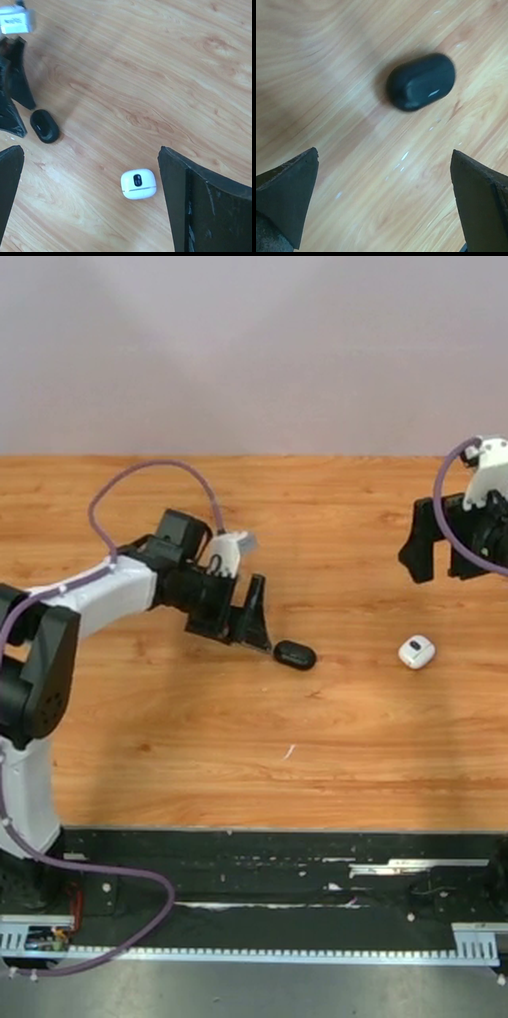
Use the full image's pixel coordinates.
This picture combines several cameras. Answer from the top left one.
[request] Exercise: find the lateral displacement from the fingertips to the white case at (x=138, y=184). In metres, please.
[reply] 0.070 m to the right or so.
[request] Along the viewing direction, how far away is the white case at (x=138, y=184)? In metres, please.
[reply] Somewhere near 0.347 m.
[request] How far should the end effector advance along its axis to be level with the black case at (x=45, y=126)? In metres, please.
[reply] 0.166 m along the approach axis.
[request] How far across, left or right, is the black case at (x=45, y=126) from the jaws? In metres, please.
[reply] Looks like 0.084 m to the left.
